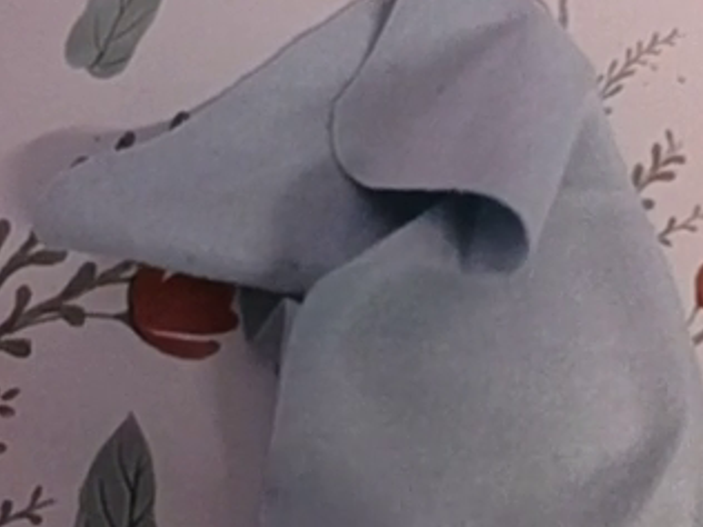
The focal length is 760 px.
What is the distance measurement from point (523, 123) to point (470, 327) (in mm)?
29

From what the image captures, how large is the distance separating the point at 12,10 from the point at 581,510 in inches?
4.66

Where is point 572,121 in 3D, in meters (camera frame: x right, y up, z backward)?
(0.032, 0.021, -0.107)

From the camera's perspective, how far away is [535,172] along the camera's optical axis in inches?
3.94

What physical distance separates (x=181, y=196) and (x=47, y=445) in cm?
4.1

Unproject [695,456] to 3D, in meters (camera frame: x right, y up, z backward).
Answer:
(0.049, -0.028, -0.098)

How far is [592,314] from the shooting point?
0.342ft

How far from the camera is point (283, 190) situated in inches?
4.22

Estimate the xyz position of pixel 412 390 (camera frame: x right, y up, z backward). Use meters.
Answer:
(0.008, -0.017, -0.098)

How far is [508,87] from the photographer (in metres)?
0.11

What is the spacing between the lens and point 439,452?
9.8 cm

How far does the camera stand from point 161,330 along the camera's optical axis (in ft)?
0.35

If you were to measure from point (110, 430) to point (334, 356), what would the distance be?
0.112 ft

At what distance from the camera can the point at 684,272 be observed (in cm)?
11.6

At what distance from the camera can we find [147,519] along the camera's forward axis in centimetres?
9.9

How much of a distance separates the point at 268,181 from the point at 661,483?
71mm

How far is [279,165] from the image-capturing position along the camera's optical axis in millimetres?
110

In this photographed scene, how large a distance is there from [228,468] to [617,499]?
5.4 centimetres
